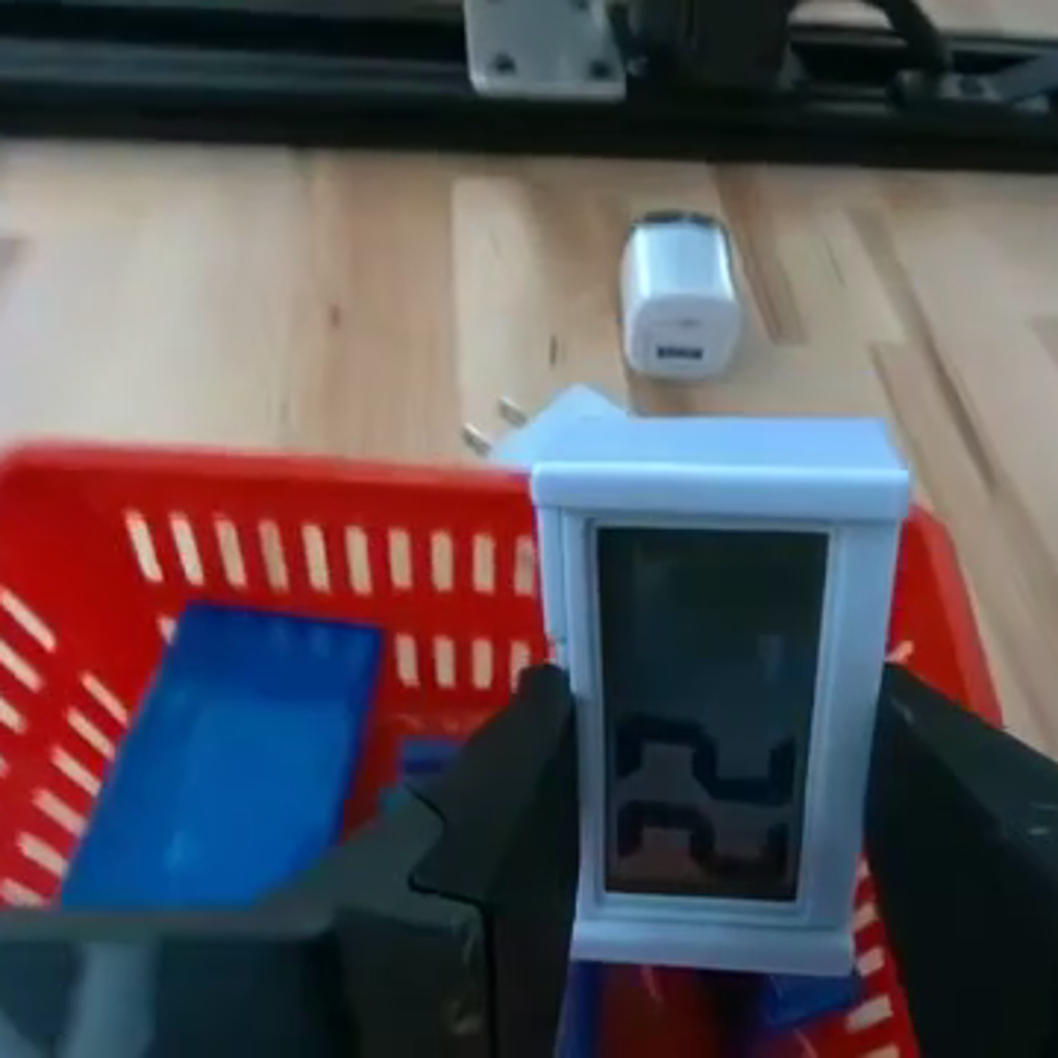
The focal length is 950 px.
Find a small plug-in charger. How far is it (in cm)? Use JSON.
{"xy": [680, 312], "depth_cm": 23.9}
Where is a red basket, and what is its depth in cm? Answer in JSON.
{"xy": [92, 533], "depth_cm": 15.0}
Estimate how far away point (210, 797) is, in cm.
14.1
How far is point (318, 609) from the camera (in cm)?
16.3
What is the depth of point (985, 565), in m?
0.23
